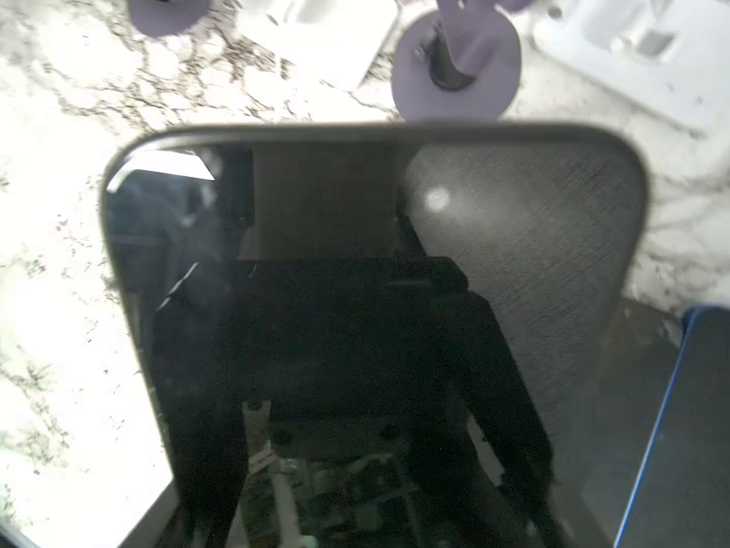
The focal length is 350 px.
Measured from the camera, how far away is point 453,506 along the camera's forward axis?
66 mm

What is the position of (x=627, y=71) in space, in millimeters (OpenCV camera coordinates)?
(153, -112, 216)

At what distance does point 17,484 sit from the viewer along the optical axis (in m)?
0.259

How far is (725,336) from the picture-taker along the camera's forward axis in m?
0.203

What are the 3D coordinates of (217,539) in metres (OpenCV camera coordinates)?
(-0.029, 0.048, 0.067)

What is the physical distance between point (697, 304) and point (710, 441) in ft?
0.220

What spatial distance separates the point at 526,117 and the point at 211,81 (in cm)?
22.7

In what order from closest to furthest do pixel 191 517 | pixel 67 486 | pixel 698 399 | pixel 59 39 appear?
pixel 191 517, pixel 698 399, pixel 67 486, pixel 59 39

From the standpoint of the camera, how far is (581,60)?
221mm

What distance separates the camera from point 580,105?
0.225 meters

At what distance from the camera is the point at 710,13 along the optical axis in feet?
0.694

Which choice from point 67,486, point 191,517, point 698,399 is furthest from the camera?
point 67,486

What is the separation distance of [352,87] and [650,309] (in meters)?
0.218

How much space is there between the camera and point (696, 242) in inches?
8.47

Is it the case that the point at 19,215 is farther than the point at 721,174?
Yes

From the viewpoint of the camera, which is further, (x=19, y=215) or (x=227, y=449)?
(x=19, y=215)

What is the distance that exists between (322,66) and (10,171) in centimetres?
28.8

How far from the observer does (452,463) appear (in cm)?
6.6

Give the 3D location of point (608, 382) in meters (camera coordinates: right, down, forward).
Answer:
(0.134, 0.056, 0.208)

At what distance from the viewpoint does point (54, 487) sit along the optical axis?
0.255 metres

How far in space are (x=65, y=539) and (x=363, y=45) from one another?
1.332ft

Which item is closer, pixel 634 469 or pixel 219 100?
pixel 634 469

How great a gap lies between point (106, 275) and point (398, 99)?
25.4 centimetres
